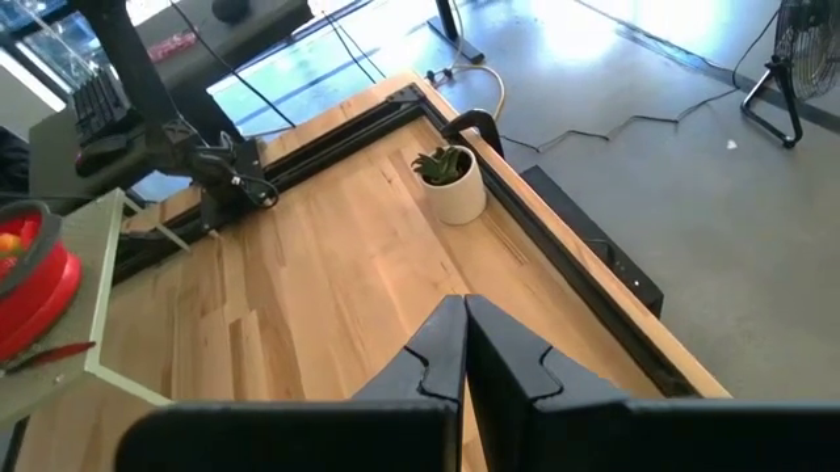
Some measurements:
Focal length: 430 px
gripper aperture needed for the green plant? (in mm) Format: JSON Answer: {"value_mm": 54}
Depth reading at the green plant? (in mm) Format: JSON Answer: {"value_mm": 531}
what is distance of the white pot to the camera
(in mm) Format: JSON Answer: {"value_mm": 531}
